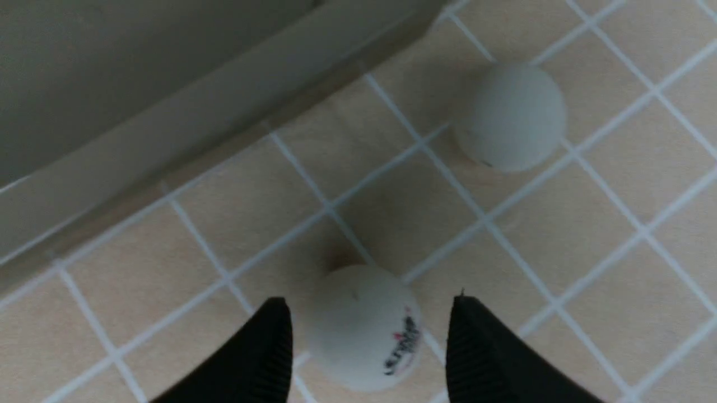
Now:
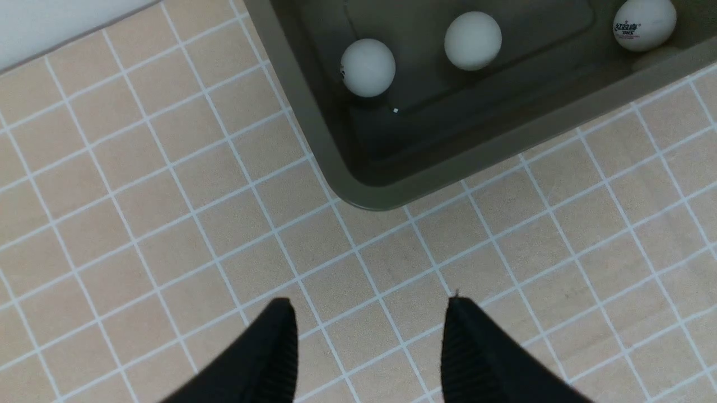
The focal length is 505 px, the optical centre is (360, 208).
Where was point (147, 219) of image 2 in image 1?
out of view
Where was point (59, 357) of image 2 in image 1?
out of view
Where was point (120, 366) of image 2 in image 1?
out of view
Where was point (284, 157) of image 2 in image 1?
out of view
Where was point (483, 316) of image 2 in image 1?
on the gripper
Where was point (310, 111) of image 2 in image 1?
out of view
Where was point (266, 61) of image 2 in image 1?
out of view
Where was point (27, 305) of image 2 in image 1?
out of view
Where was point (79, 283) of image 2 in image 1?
out of view
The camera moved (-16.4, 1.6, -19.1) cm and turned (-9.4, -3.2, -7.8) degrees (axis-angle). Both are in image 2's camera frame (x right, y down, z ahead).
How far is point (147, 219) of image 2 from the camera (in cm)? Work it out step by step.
In image 1: out of view, so can't triangulate
Estimated depth ≈ 37.9 cm
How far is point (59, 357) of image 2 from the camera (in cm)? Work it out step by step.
In image 1: out of view, so can't triangulate
Estimated depth ≈ 37.1 cm
